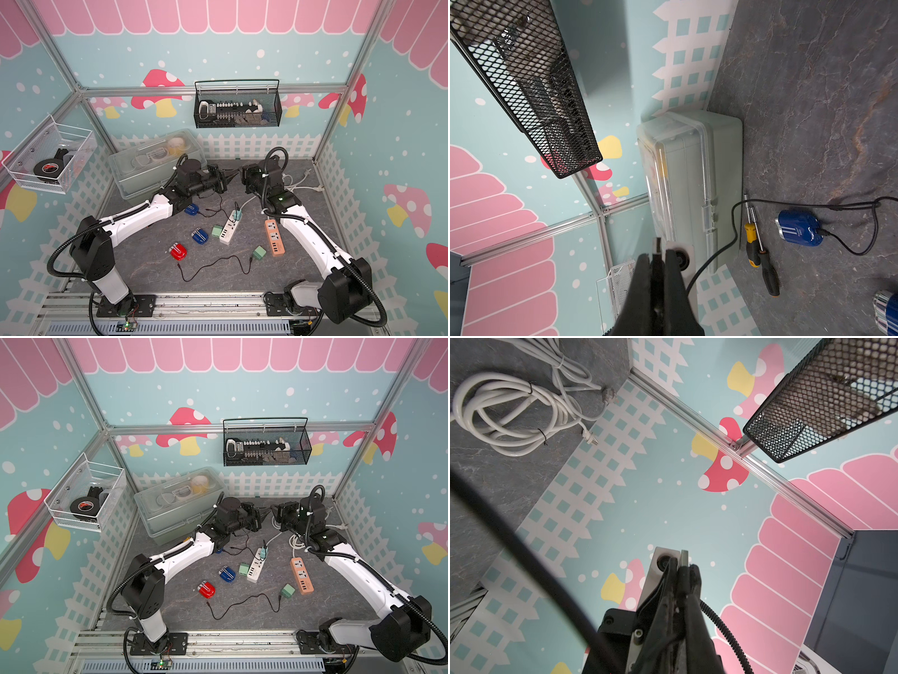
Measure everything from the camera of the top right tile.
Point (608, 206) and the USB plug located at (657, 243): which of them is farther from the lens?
point (608, 206)
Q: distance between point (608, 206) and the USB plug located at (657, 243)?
32.0 inches
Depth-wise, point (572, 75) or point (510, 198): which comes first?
point (572, 75)
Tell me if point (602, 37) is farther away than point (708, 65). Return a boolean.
false
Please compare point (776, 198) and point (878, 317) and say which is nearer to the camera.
point (878, 317)
